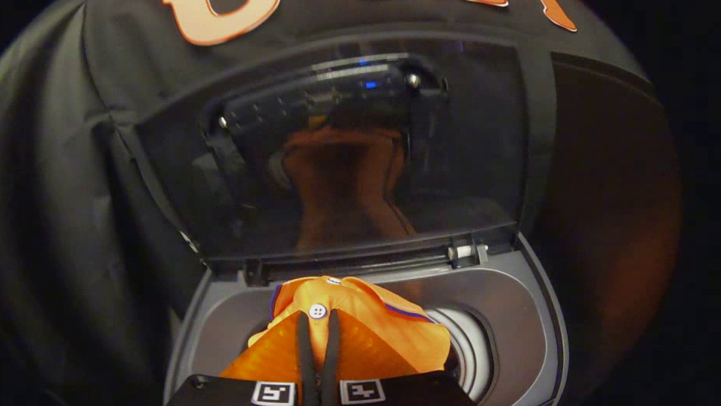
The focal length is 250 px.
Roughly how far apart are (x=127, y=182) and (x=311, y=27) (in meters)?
0.601

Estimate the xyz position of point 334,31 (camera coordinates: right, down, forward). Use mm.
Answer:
(-30, -380, 368)

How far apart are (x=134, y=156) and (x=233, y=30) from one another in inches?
16.89

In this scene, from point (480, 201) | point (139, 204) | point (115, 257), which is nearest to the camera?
point (480, 201)

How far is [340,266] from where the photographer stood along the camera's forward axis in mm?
323

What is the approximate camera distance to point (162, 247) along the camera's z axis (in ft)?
1.720

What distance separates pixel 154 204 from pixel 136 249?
15.3cm

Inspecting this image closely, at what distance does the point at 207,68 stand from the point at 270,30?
0.592ft

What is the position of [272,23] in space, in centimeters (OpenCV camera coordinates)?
(-15.3, -41.7, 34.7)

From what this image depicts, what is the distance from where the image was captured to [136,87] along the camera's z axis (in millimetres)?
369

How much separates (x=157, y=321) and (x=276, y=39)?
2.759 ft

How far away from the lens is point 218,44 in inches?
14.35

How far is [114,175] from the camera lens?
0.375 metres

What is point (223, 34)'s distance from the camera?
0.347 meters

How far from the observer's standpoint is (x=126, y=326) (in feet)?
0.990

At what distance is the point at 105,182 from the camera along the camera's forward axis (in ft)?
1.140

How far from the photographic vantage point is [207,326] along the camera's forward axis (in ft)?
0.745

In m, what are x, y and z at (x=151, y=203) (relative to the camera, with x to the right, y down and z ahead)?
(-0.548, -0.001, 0.490)

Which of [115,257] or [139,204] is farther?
[139,204]

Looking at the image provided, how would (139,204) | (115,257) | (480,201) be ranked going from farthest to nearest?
1. (139,204)
2. (115,257)
3. (480,201)

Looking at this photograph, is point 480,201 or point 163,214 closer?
point 480,201

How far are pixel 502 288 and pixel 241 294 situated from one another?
1.095 ft

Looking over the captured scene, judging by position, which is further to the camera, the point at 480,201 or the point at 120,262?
the point at 120,262
